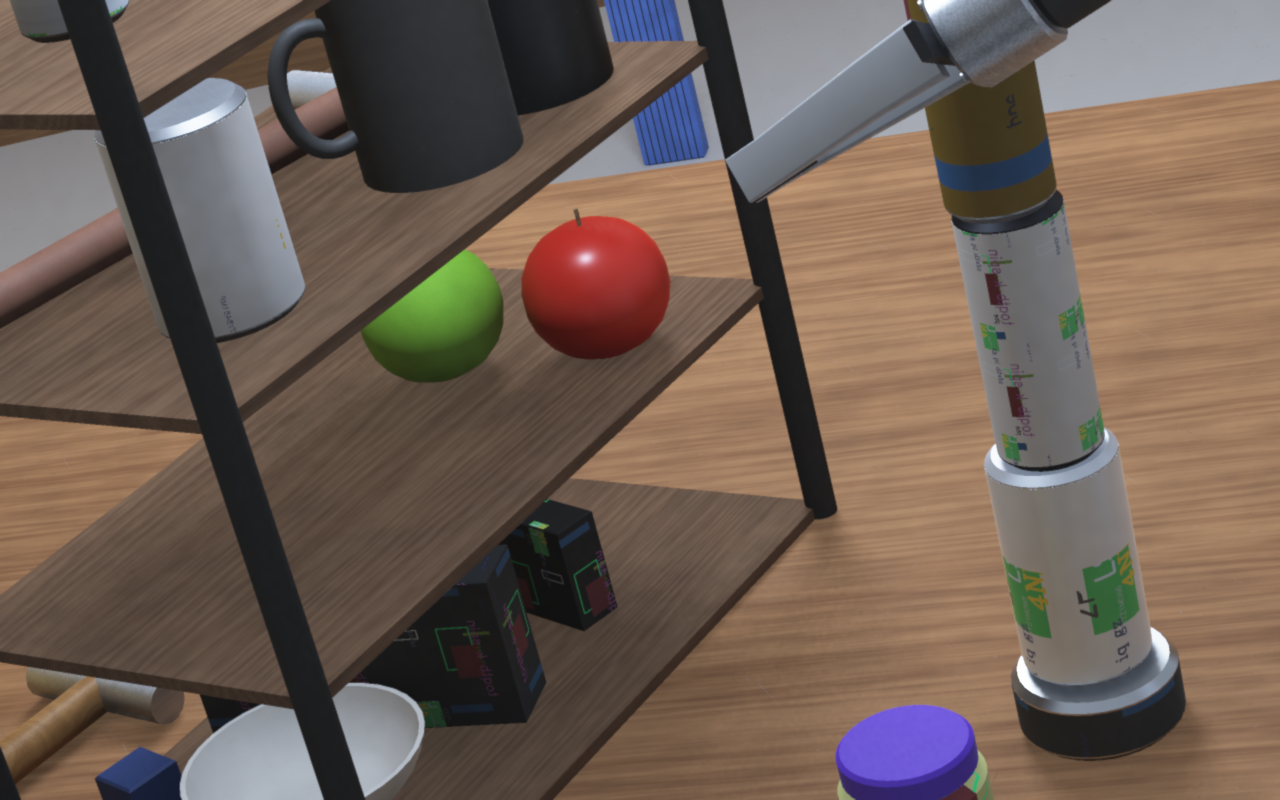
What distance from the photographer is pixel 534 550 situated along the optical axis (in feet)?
5.323

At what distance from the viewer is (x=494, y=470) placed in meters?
1.498

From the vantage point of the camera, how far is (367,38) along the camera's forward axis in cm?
143.2

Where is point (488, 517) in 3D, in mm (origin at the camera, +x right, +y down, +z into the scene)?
(-78, 61, 1450)

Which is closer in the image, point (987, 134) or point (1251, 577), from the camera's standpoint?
point (987, 134)

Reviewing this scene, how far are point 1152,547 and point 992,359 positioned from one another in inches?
11.39

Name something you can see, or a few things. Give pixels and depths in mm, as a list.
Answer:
- can (1103, 708): 1391 mm

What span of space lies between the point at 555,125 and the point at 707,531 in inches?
12.15

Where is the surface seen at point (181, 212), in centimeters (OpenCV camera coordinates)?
(-21.3, -8.7, 131.1)

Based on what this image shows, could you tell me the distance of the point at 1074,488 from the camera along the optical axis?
1.354 meters

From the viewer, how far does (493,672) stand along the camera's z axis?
1540 millimetres

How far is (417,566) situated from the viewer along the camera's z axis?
55.90 inches

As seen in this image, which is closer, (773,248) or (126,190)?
(126,190)

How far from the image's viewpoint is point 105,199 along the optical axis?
4744 mm

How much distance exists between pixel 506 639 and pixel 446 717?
0.065m

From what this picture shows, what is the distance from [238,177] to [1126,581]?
18.67 inches

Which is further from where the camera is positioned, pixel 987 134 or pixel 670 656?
pixel 670 656

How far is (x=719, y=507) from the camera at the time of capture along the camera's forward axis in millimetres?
1725
